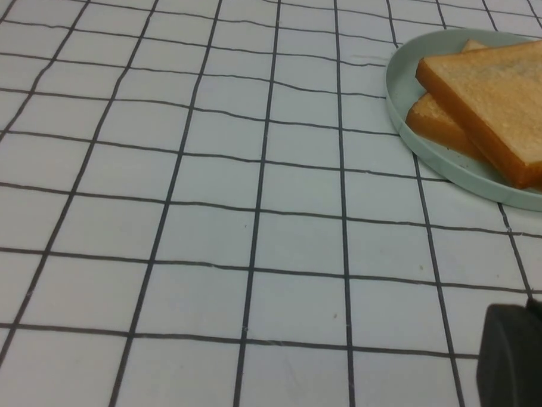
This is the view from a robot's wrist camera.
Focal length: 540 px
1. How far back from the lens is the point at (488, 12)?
Approximately 0.494 m.
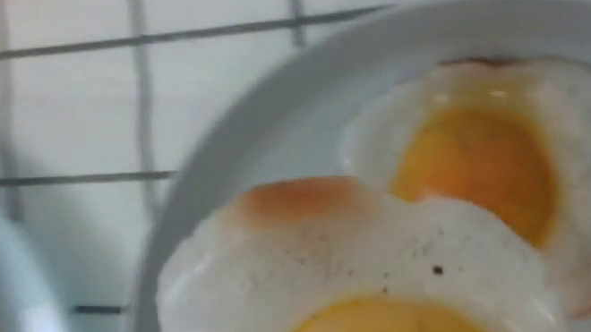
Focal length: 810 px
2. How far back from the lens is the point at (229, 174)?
Approximately 0.216 m.
